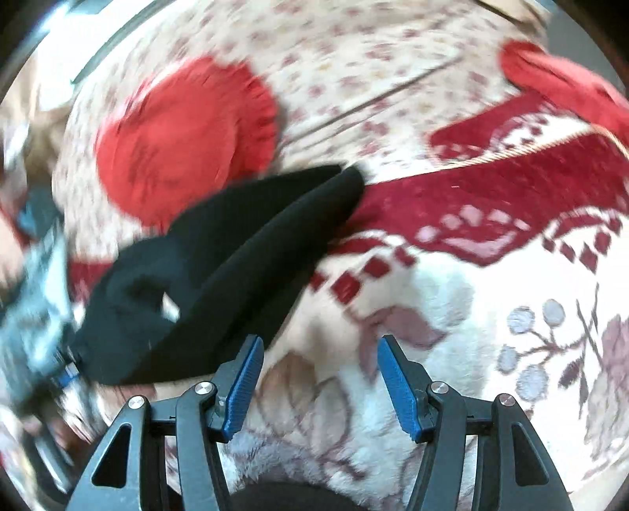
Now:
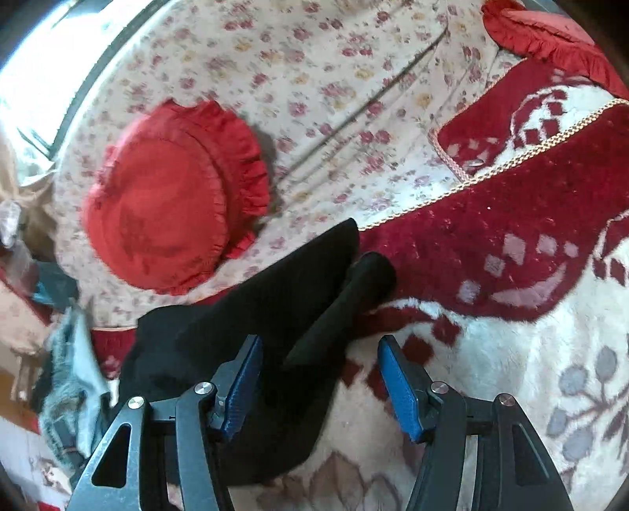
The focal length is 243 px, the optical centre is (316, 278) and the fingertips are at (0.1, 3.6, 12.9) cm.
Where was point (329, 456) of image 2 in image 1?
[285, 355]
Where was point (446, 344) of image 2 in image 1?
[403, 266]
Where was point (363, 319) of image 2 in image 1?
[335, 244]
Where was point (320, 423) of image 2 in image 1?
[281, 321]
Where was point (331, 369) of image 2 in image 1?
[296, 272]
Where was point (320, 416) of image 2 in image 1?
[281, 314]
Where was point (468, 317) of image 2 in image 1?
[425, 252]
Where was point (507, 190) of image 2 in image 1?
[473, 177]
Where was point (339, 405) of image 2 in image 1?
[302, 308]
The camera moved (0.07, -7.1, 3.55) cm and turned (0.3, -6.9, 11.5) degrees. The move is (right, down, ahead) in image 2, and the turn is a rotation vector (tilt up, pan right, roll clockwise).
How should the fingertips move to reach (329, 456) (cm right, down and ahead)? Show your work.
In image 1: (285, 355)
Lens distortion: too large to triangulate
Depth ≈ 14.7 cm
Right of the camera ≈ 1.0 cm
Down from the camera ≈ 13.4 cm
Offset = (right, down, depth) - fingertips = (1.0, 13.4, 14.7) - (0.1, 3.6, 12.9) = (0.9, 9.8, 1.8) cm
Would the fingertips close on that exact spot? no
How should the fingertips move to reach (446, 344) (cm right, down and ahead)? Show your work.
In image 1: (403, 266)
Lens distortion: too large to triangulate
Depth ≈ 14.8 cm
Right of the camera ≈ 9.0 cm
Down from the camera ≈ 4.6 cm
Offset = (right, down, depth) - fingertips = (9.0, 4.6, 14.8) - (0.1, 3.6, 12.9) = (8.9, 1.0, 1.9) cm
Would the fingertips close on that exact spot? no
